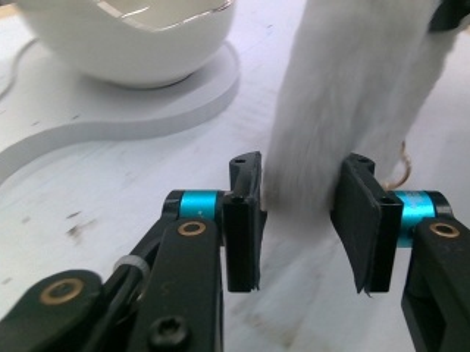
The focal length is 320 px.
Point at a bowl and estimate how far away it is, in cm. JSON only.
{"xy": [137, 43], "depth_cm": 17.9}
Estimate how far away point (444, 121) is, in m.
0.28
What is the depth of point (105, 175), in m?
0.19
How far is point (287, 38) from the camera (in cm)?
34.8
